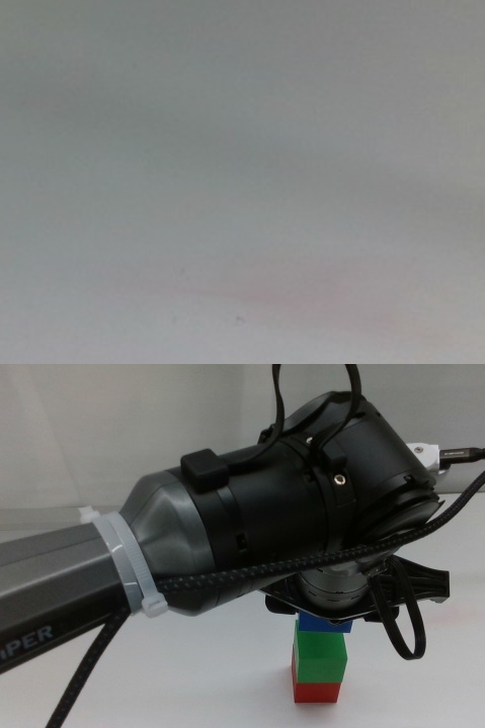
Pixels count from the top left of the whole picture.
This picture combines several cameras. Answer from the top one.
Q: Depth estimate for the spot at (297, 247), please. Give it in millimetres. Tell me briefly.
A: In camera coordinates, the spot at (297, 247) has a depth of 419 millimetres.
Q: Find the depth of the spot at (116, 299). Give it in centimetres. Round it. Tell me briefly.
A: The distance from the camera to the spot at (116, 299) is 40 centimetres.
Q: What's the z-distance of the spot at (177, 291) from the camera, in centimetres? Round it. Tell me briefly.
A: Relative to the camera, the spot at (177, 291) sits at a depth of 41 centimetres.
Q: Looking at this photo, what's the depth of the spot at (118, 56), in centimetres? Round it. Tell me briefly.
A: From the lens, the spot at (118, 56) is about 46 centimetres away.
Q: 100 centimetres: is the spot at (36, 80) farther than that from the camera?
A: no
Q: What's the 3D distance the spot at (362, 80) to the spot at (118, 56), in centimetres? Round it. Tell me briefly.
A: The estimated distance from the spot at (118, 56) to the spot at (362, 80) is 12 centimetres.
